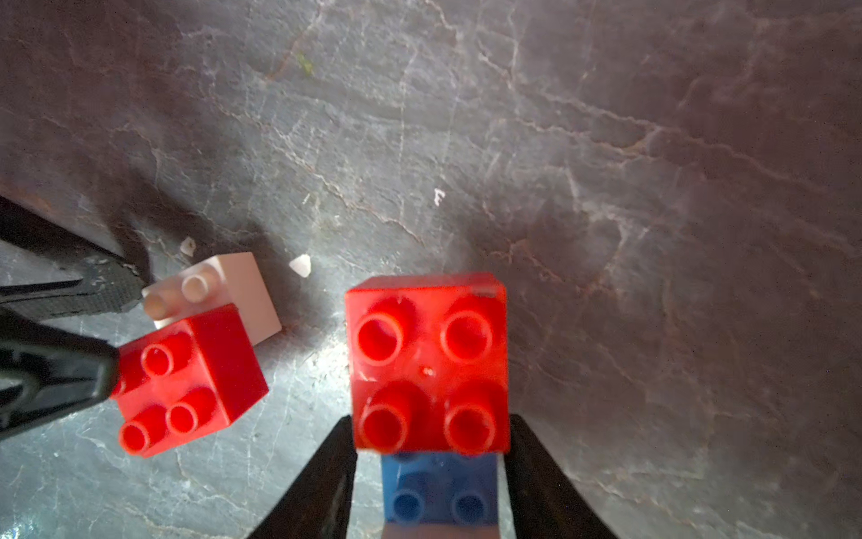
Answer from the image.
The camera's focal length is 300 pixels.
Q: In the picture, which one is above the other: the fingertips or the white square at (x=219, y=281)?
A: the white square at (x=219, y=281)
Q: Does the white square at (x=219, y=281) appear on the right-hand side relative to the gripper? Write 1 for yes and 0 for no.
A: 0
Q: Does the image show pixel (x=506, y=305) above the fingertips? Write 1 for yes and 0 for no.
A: 1
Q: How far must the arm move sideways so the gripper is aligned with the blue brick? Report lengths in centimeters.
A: right: 0.3
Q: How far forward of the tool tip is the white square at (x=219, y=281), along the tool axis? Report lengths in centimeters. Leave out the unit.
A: 2.6
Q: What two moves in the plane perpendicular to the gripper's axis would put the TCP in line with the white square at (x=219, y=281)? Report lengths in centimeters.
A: left: 7.1, then up: 3.7
